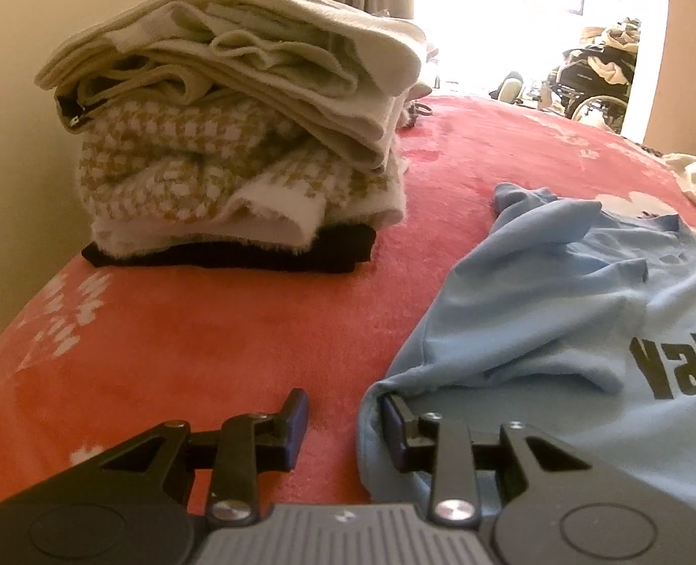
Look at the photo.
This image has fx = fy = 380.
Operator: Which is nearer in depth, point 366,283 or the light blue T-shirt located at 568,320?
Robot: the light blue T-shirt located at 568,320
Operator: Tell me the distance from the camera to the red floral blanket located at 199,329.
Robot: 7.5 inches
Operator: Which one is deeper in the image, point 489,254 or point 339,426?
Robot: point 489,254
